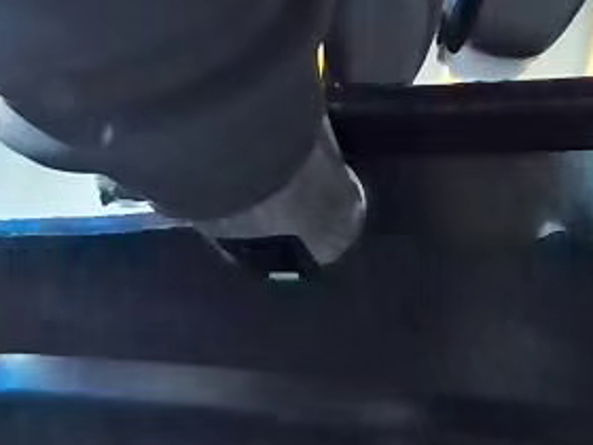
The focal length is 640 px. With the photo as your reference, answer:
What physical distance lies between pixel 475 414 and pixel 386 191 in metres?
0.040

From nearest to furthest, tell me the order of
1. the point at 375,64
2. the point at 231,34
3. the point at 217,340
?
the point at 231,34 < the point at 375,64 < the point at 217,340

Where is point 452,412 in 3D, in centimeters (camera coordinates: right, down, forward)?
(2.6, 3.1, 11.0)

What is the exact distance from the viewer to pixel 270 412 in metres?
0.120

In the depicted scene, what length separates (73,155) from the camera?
0.062 m

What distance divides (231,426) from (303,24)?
0.086 m

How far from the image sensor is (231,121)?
2.45 inches

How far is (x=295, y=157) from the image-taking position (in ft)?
0.245

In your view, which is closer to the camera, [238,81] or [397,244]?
[238,81]

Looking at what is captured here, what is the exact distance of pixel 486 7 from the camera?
9.6cm

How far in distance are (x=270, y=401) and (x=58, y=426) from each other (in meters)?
0.050

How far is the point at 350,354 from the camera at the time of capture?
11.7 cm

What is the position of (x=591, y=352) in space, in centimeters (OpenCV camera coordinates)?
(4.6, 2.0, 10.5)

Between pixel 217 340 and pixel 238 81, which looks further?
pixel 217 340

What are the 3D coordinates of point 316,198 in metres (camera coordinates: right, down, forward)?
(0.003, -0.003, 0.084)

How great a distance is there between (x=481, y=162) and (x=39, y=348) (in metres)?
0.103

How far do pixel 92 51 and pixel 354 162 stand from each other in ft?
0.239

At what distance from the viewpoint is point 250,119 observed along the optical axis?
6.3 cm

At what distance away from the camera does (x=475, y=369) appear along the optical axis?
0.110m

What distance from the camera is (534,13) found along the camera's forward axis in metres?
0.097

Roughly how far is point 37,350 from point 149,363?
1.21 inches

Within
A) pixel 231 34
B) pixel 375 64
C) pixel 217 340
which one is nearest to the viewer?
pixel 231 34
